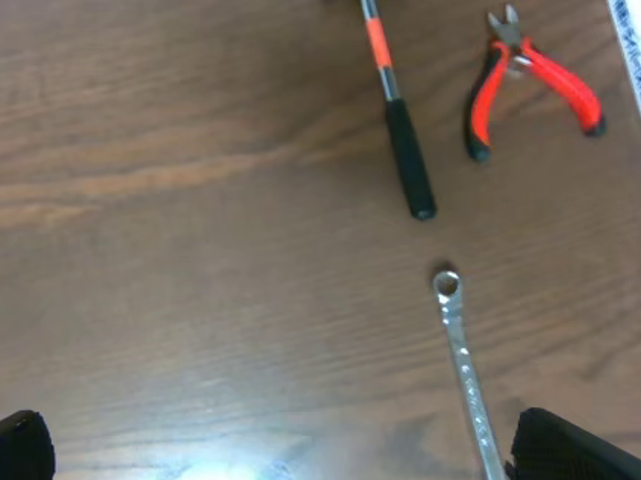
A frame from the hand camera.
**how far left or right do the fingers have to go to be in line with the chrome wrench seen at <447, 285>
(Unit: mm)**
right 113

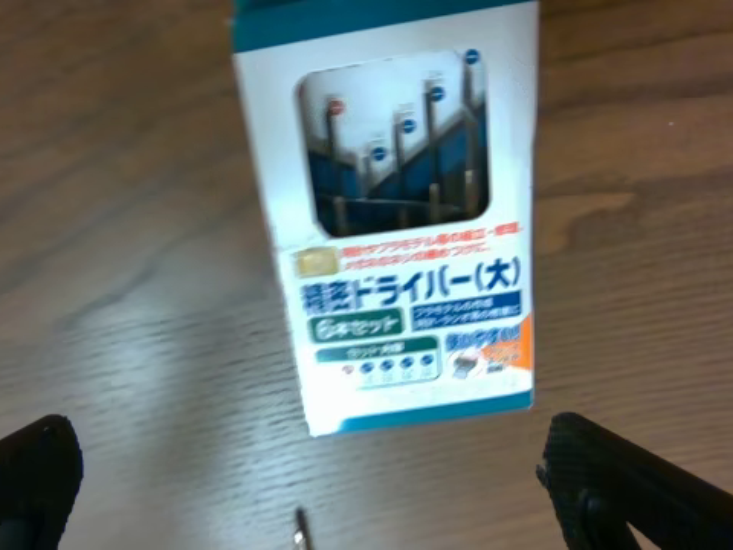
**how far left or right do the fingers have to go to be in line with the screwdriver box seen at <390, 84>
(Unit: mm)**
right 25

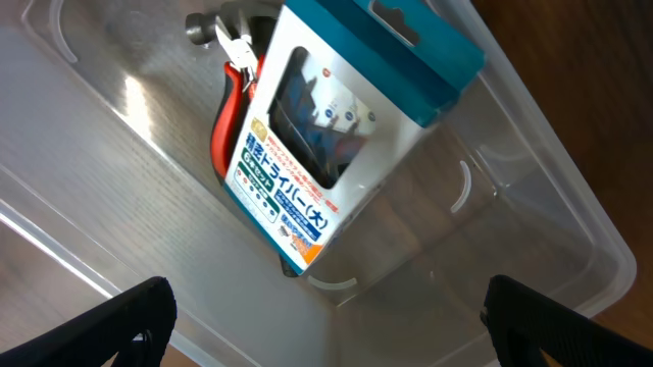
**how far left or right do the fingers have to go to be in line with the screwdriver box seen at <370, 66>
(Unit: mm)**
right 18

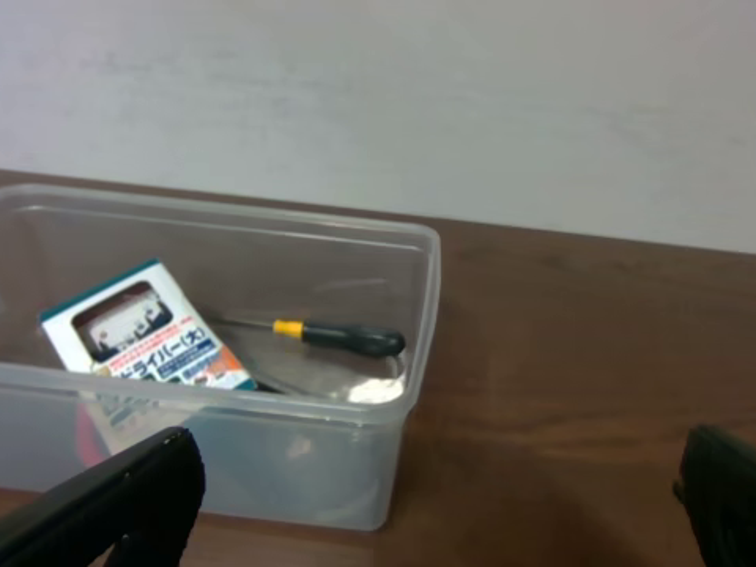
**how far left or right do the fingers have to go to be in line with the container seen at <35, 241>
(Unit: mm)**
left 286

